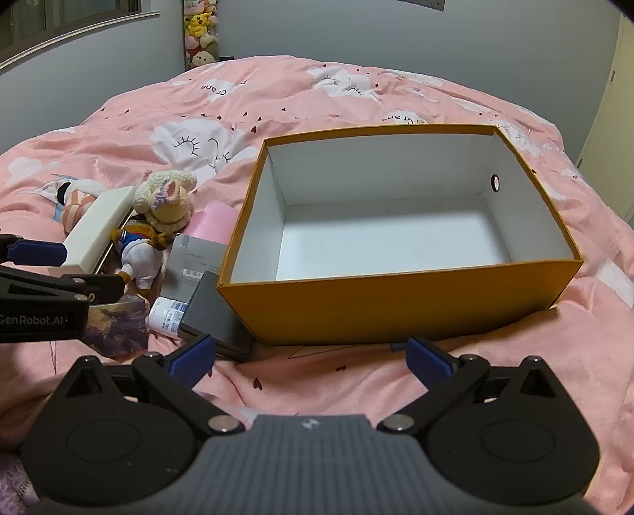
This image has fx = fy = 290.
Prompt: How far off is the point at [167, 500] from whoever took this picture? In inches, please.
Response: 1.3 in

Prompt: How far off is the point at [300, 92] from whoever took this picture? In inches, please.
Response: 28.6 in

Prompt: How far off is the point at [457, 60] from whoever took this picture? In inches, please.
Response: 58.2 in

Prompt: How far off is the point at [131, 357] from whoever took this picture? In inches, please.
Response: 10.6 in

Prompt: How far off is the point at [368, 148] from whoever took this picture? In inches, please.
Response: 13.5 in

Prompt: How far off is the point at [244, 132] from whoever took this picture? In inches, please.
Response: 19.4 in

